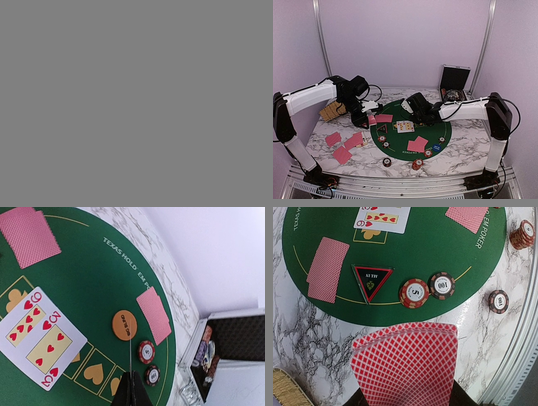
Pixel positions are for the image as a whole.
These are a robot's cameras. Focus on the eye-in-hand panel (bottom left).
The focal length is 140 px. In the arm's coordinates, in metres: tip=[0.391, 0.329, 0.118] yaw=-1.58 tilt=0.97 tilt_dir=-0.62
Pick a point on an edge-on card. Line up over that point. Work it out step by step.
Edge-on card: at (130, 344)
Spot straight below the gripper: (79, 362)
Error right in the picture ≈ 0.085 m
Error up in the picture ≈ 0.028 m
Picture right, in the arm's axes = (cos(yaw), sin(yaw)) = (cos(-1.58), sin(-1.58)) = (-0.009, -1.000)
Picture up, in the arm's axes = (-sin(yaw), cos(yaw)) = (1.000, -0.009)
Move = error right × picture right + error up × picture up = 0.085 × (-0.009, -1.000) + 0.028 × (1.000, -0.009) = (0.027, -0.085) m
Goal = tip + move = (0.391, 0.329) + (0.027, -0.085) = (0.418, 0.244) m
Length of the move = √(0.027² + (-0.085)²) = 0.089 m
Lined up to begin with (within 0.02 m)? 0.089 ≥ 0.02, so no
